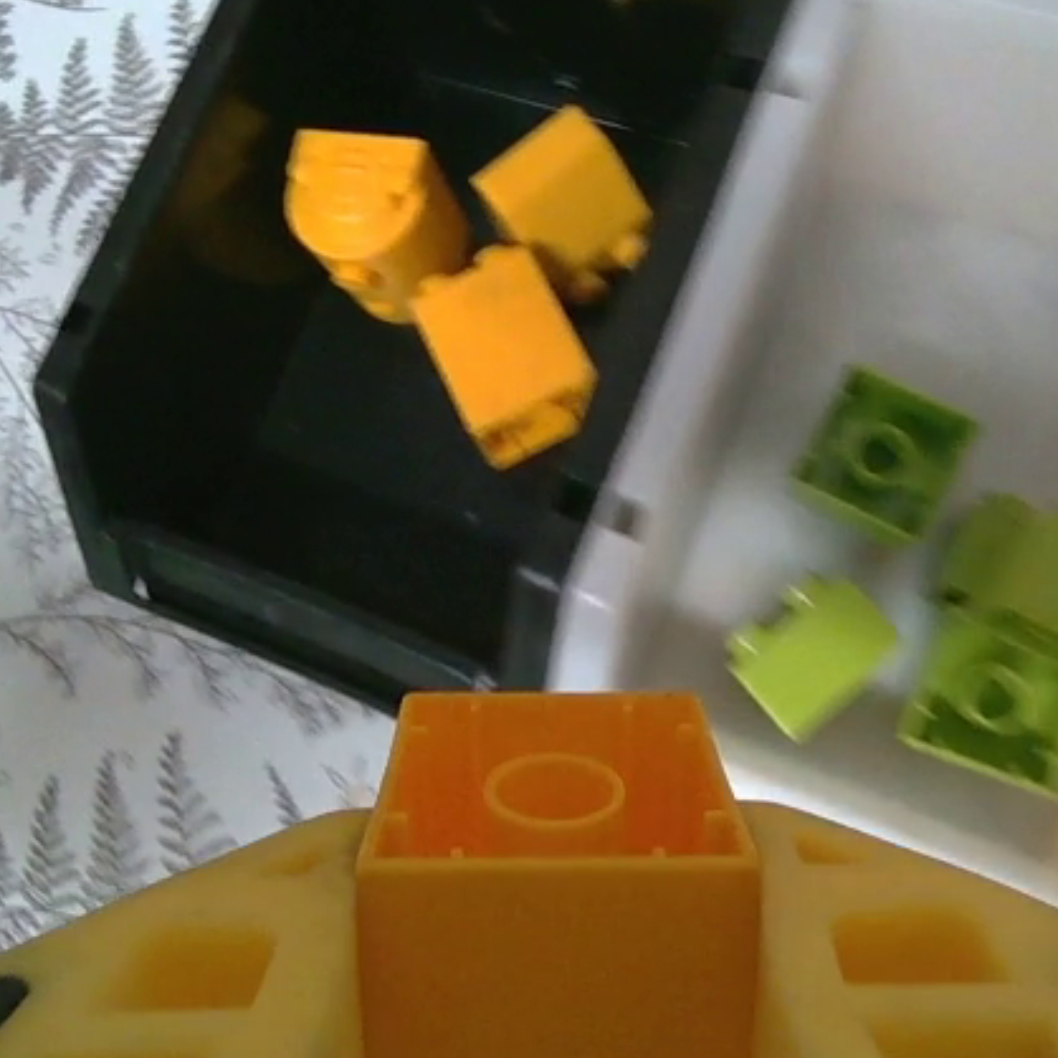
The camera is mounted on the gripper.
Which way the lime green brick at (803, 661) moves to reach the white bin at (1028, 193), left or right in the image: right.
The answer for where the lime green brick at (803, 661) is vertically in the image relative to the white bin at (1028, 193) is down.
